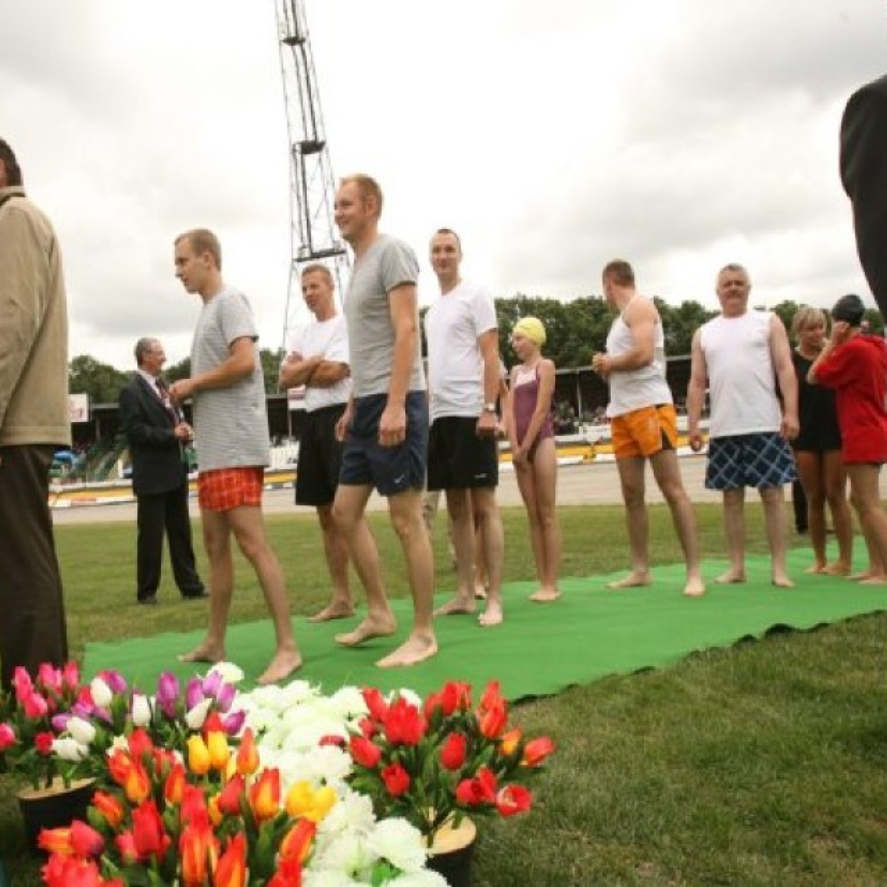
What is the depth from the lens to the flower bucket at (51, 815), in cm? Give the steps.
Edge pixels: (17, 795), (93, 795)
Real span parallel to the image plane ≈ 19.2 cm
Apparent span = 93 - 17 = 76 px
Focal length ≈ 910 px
Distance = focal length × real span / apparent span = 910 × 19.2 / 76 = 229.9 cm
